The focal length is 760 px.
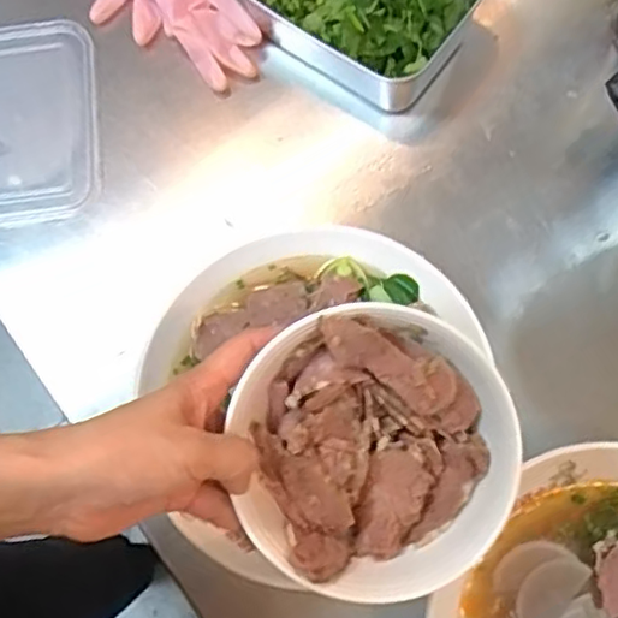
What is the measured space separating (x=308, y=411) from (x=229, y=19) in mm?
404

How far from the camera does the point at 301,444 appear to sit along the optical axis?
0.38 metres

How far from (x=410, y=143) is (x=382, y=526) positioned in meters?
0.35

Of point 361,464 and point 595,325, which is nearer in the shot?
point 361,464

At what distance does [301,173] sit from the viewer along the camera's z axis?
0.64 m

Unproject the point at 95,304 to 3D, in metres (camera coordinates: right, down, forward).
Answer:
(-0.182, -0.004, 0.655)

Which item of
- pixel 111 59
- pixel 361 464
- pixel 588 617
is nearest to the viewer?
pixel 361 464

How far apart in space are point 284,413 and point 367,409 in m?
0.04

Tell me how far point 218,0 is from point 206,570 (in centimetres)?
45.7

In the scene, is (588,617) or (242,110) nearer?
(588,617)

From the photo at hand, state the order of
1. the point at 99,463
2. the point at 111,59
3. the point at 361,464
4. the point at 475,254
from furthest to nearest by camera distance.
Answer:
the point at 111,59 > the point at 475,254 > the point at 361,464 > the point at 99,463

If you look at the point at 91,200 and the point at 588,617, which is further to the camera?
the point at 91,200

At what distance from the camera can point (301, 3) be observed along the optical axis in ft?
2.09

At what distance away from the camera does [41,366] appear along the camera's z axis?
2.161 ft

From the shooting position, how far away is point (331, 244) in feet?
1.72

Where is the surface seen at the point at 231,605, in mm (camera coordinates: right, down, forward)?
(-53, 206, 530)

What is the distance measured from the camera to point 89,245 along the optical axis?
2.082 ft

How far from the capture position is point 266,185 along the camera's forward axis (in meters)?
0.64

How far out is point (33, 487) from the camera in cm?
32.8

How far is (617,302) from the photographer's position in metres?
0.67

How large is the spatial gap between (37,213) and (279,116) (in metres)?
0.21

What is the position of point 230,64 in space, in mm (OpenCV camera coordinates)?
(-65, -203, 632)

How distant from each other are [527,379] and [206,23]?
0.43m
